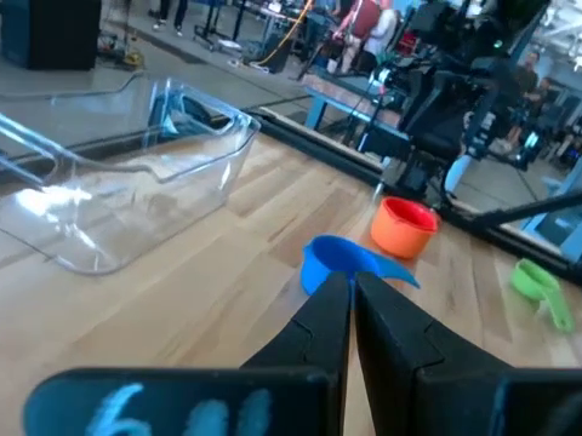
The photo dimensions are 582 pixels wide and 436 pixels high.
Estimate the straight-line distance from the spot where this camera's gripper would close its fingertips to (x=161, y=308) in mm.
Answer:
254

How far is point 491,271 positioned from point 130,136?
57.2cm

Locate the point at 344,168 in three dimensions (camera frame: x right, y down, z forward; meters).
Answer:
(0.108, -0.098, 0.778)

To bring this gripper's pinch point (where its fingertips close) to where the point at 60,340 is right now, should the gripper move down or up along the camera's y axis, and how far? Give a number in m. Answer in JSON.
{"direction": "down", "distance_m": 0.063}

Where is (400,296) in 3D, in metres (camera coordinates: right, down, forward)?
(0.025, 0.017, 0.086)

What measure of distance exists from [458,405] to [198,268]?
1.165ft

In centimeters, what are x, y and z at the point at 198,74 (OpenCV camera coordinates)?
(-93.7, -146.4, 408.1)

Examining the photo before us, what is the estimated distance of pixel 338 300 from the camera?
0.274ft

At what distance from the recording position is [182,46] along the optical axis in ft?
15.330

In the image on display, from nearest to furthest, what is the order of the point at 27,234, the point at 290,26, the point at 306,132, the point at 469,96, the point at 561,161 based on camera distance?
the point at 27,234 < the point at 469,96 < the point at 306,132 < the point at 561,161 < the point at 290,26

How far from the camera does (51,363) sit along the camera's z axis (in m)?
0.256

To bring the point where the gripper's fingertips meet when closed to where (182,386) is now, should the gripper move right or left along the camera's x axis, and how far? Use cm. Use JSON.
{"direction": "left", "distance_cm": 2.8}

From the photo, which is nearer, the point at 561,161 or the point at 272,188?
the point at 272,188

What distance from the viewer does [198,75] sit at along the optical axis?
4032 millimetres

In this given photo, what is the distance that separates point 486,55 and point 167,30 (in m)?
5.275

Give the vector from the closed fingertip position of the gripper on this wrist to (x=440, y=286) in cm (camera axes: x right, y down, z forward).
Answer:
(18.2, 7.2, 40.2)

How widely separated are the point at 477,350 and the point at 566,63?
4.628 meters

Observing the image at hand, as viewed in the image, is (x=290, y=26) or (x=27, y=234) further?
(x=290, y=26)

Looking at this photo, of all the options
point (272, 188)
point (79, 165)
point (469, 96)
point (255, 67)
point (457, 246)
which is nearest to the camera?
point (79, 165)

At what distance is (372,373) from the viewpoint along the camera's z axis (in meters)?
0.082

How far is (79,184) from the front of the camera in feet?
0.935

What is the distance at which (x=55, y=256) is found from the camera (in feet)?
1.097

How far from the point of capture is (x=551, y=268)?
2.279ft

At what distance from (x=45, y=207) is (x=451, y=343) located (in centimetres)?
33.5

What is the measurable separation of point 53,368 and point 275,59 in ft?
15.494

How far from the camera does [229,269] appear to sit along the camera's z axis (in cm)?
39.6

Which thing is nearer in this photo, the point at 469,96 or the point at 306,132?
the point at 469,96
